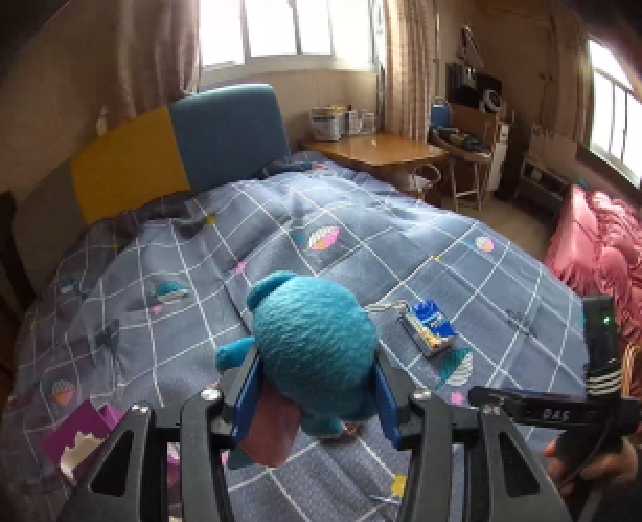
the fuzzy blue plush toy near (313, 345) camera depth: 9.1 cm
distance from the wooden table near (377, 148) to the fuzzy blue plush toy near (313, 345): 107.1 cm
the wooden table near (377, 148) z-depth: 93.8 cm
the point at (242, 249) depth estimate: 46.7 cm
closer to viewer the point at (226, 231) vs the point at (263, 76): the point at (226, 231)
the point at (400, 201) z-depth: 70.6 cm
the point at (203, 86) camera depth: 71.8 cm
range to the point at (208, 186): 70.2 cm
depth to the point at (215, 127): 63.6 cm
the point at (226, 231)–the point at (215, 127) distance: 42.8 cm
